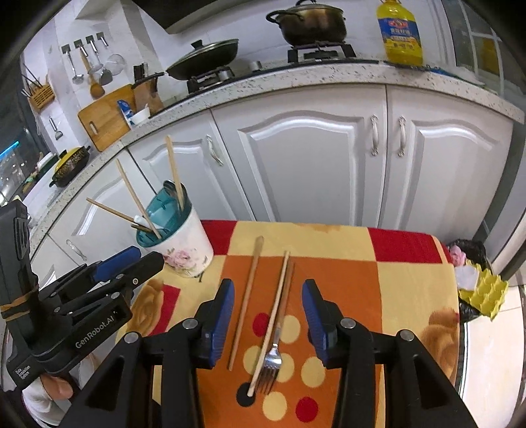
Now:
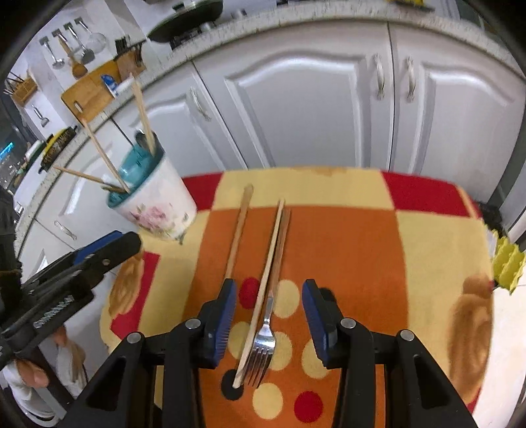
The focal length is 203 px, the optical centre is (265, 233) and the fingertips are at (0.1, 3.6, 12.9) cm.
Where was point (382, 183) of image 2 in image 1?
[368, 238]
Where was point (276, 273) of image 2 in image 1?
[282, 310]
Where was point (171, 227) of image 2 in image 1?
[192, 267]
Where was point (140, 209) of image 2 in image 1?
[170, 251]
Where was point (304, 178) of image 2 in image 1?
[306, 233]
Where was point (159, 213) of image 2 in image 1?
[185, 256]
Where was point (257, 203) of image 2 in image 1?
[267, 253]
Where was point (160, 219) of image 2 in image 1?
[185, 260]
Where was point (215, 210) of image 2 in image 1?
[230, 256]
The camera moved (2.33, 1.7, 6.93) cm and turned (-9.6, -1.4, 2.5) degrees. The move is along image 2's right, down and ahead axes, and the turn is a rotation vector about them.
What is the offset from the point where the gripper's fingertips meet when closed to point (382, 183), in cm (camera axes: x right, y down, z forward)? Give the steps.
In image 1: (368, 238)
Lens distortion: too large to triangulate
Estimated depth ≈ 23.5 cm
Right of the camera ≈ 15.8 cm
Down from the camera ≈ -6.7 cm
From the fingertips = (right, down, depth) - fingertips = (15.8, -6.7, 23.5) - (0.1, 3.6, 12.9) = (15.7, -10.3, 10.6) cm
Would closing now pinch that exact spot? no
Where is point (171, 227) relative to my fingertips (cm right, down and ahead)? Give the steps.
In image 1: (192, 267)
Lens distortion: too large to triangulate
Estimated depth ≈ 28.6 cm
Right of the camera ≈ -14.3 cm
Down from the camera ≈ -1.0 cm
From the fingertips = (right, down, depth) - fingertips = (-14.3, -1.0, 28.6) - (0.1, 3.6, 12.9) = (-14.4, -4.6, 15.7) cm
Would closing now pinch that exact spot? no
